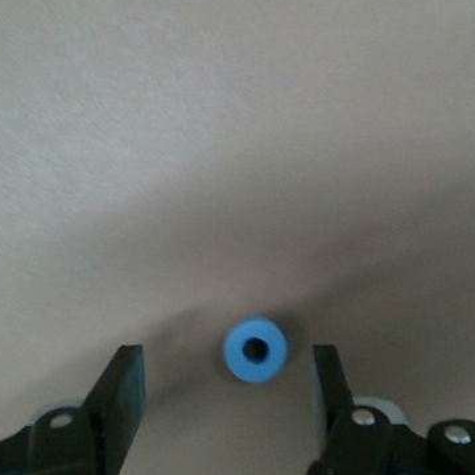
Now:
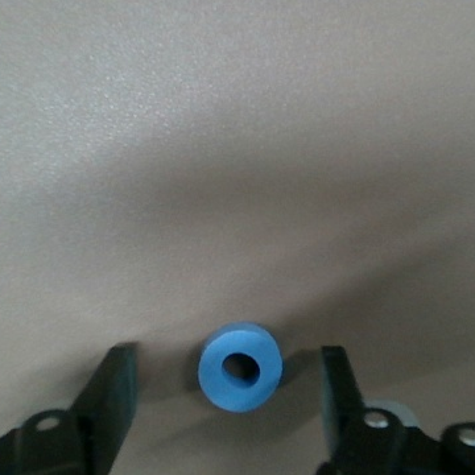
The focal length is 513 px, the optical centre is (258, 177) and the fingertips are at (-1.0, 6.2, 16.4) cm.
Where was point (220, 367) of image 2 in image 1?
[239, 348]
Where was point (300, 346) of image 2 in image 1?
[300, 333]
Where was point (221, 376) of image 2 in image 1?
[241, 355]
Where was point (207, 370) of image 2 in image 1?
[230, 350]
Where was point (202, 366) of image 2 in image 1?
[226, 347]
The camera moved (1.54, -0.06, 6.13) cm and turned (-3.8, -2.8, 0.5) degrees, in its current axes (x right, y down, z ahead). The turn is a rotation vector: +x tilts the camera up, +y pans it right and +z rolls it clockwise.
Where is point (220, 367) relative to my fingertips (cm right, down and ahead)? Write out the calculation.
Same point in image 1: (239, 348)
Lens distortion: small
Corrected for the turn = (239, 348) rotated by (3.8, 2.8, -0.5) degrees = (266, 311)
Parallax in y = 311 - 367 = -56 px
Pixels from centre = 311 - 177 = 134 px
Depth = (focal length * move down - pixels from centre * move ahead) / parallax = (513 * (-0.06) - 134 * 6.13) / (-56) = (-30.78 - 821.42) / (-56) = -852.2 / (-56) = 15.2 cm
Right of the camera = (x - centre x) * depth / focal length = (220 - 258) * 15.2 / 513 = -1.1 cm
Down from the camera = (y - centre y) * depth / focal length = (367 - 177) * 15.2 / 513 = 5.6 cm
From the fingertips = (right, down, depth) - fingertips = (-1.1, 5.6, 15.2) - (-1.0, 6.2, 16.4) = (-0.1, -0.6, -1.2) cm
Between the fingers? yes
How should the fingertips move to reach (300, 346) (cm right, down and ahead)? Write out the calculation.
Same point in image 1: (300, 333)
Lens distortion: small
Corrected for the turn = (300, 333) rotated by (3.8, 2.8, -0.5) degrees = (326, 297)
Parallax in y = 297 - 346 = -49 px
Pixels from centre = 297 - 177 = 120 px
Depth = (focal length * move down - pixels from centre * move ahead) / parallax = (513 * (-0.06) - 120 * 6.13) / (-49) = (-30.78 - 735.6) / (-49) = -766.38 / (-49) = 15.6 cm
Right of the camera = (x - centre x) * depth / focal length = (300 - 258) * 15.6 / 513 = 1.3 cm
Down from the camera = (y - centre y) * depth / focal length = (346 - 177) * 15.6 / 513 = 5.1 cm
From the fingertips = (right, down, depth) - fingertips = (1.3, 5.1, 15.6) - (-1.0, 6.2, 16.4) = (2.3, -1.1, -0.8) cm
Between the fingers? maybe
